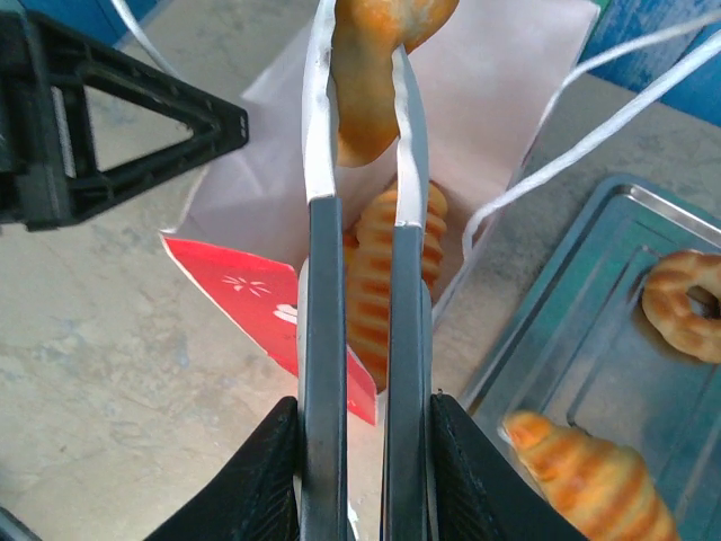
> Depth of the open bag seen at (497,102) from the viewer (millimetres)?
Roughly 274 millimetres.
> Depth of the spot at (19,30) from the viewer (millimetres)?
Roughly 131 millimetres.
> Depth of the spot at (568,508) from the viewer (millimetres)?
Roughly 334 millimetres.
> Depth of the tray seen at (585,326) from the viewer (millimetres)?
Roughly 418 millimetres.
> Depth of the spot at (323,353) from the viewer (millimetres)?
Roughly 82 millimetres.
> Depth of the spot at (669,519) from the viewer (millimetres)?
Roughly 330 millimetres.
